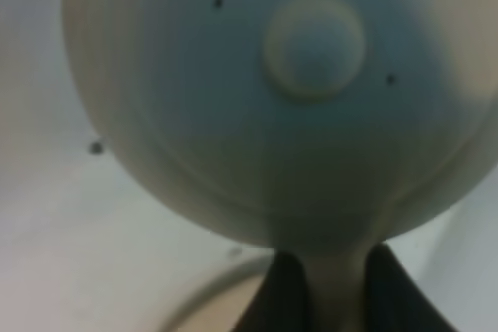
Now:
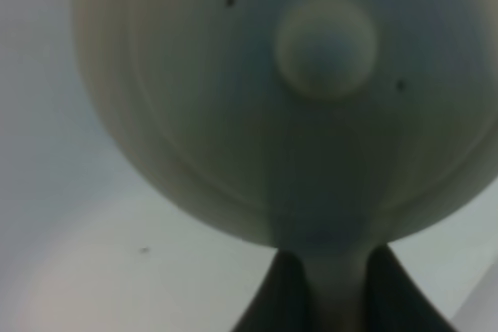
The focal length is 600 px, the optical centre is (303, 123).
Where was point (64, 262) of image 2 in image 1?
out of view
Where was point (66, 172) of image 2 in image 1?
out of view
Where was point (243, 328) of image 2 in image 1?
on the gripper
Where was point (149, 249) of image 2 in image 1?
out of view
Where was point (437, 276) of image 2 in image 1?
out of view
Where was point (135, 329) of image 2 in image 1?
out of view
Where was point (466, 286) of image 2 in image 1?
out of view
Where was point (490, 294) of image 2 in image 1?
out of view
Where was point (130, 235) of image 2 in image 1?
out of view
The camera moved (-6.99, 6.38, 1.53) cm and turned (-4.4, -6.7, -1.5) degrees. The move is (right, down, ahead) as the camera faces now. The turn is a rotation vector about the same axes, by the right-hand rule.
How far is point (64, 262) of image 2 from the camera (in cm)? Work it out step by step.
Same point in image 1: out of view, so can't triangulate
Depth ≈ 23.3 cm
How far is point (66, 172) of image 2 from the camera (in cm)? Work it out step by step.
Same point in image 1: out of view, so can't triangulate
Depth ≈ 20.0 cm
